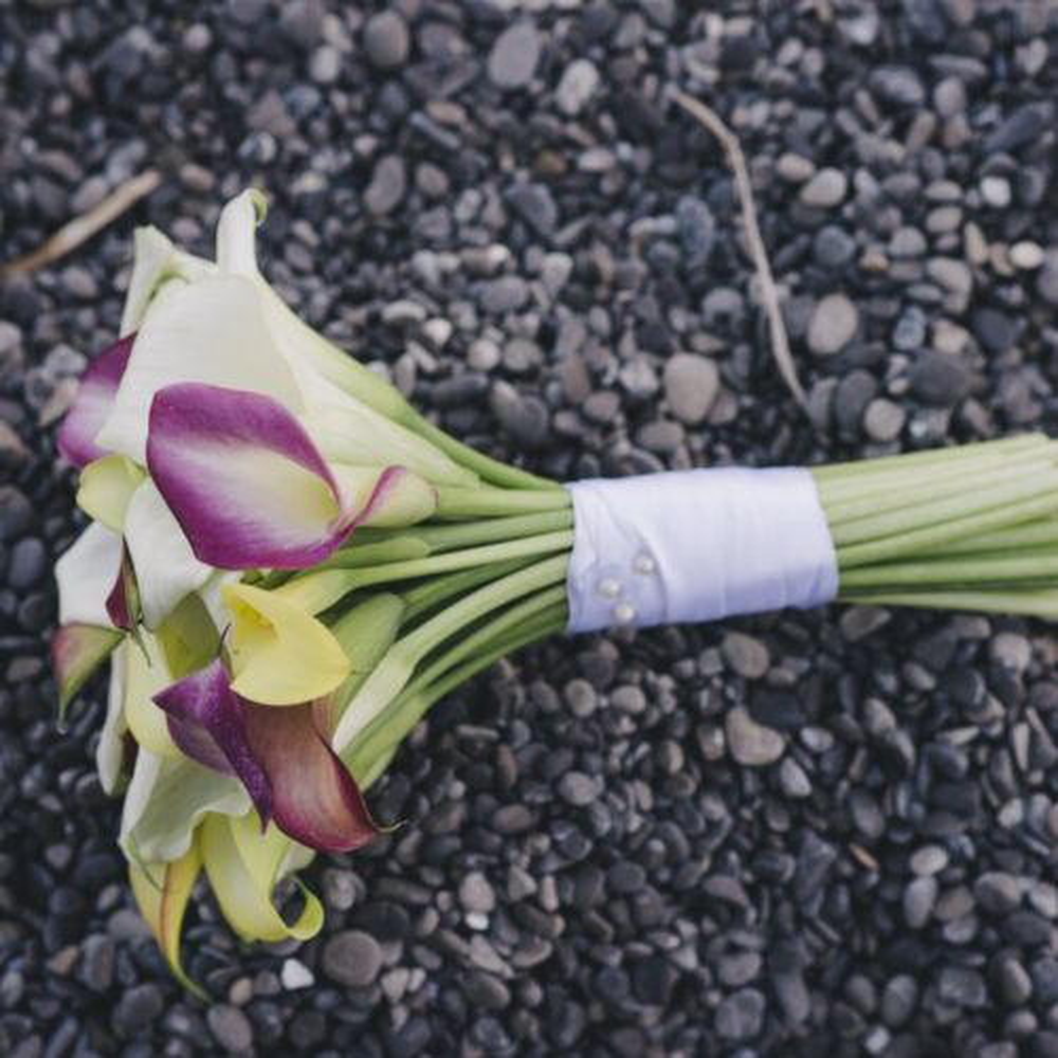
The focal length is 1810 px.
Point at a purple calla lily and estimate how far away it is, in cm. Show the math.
Location: (261, 481)
Edge pixels: (149, 441), (420, 517)
Span in the image = sqrt((420 - 149)^2 + (517 - 441)^2) = 281 px
Real span ≈ 8.1 cm
Distance from the camera = focal length * real span / span in the image = 1810 * 8.1 / 281 = 52.2 cm
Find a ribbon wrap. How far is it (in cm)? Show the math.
Location: (697, 546)
Edge pixels: (570, 559), (828, 534)
Span in the image = sqrt((828 - 570)^2 + (559 - 534)^2) = 259 px
Real span ≈ 9.0 cm
Distance from the camera = focal length * real span / span in the image = 1810 * 9.0 / 259 = 62.9 cm
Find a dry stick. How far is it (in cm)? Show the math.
Location: (756, 242)
Edge pixels: (684, 94), (807, 411)
Span in the image = sqrt((807 - 684)^2 + (411 - 94)^2) = 340 px
Real span ≈ 13.7 cm
Distance from the camera = focal length * real span / span in the image = 1810 * 13.7 / 340 = 72.9 cm
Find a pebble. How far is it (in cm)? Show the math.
Location: (690, 386)
Edge pixels: (688, 354), (692, 424)
Span in the image = sqrt((692 - 688)^2 + (424 - 354)^2) = 70 px
Real span ≈ 2.7 cm
Distance from the camera = focal length * real span / span in the image = 1810 * 2.7 / 70 = 69.8 cm
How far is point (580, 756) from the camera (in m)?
0.674
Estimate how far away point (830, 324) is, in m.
0.703
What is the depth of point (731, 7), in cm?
74.4
